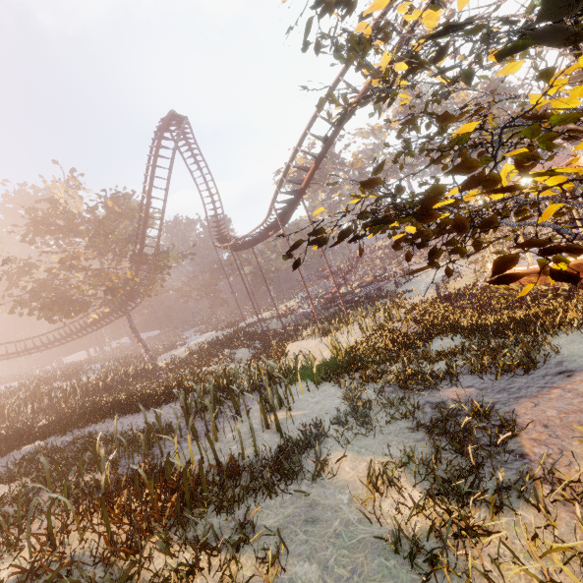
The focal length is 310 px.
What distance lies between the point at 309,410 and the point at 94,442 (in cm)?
530

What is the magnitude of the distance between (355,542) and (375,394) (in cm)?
426

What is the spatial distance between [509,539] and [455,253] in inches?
124

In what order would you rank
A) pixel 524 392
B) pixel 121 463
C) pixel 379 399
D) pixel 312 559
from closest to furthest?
pixel 312 559 → pixel 524 392 → pixel 379 399 → pixel 121 463

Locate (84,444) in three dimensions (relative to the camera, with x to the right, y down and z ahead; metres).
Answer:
(-6.43, 4.73, 9.78)

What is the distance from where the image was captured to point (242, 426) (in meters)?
8.09

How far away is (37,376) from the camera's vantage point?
39332 millimetres

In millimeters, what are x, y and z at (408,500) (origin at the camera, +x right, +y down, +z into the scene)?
(1509, 2702, 4157)

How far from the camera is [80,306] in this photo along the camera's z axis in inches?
1124

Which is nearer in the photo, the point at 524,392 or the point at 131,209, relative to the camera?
the point at 524,392

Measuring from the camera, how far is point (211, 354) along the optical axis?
24.1m

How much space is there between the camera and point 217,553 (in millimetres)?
3810

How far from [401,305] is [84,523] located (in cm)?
1984

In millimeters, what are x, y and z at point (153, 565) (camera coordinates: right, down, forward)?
(-1640, 3253, 3801)

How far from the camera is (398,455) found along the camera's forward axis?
5.15 meters

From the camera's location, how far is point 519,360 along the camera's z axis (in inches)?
260

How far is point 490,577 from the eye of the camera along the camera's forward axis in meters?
2.94

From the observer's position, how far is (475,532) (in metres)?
3.50

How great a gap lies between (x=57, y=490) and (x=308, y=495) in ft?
20.8

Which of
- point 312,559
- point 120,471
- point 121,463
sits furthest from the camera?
point 121,463

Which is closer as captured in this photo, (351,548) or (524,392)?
(351,548)

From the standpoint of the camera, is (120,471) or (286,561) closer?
(286,561)

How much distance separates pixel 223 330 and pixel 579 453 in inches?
1725
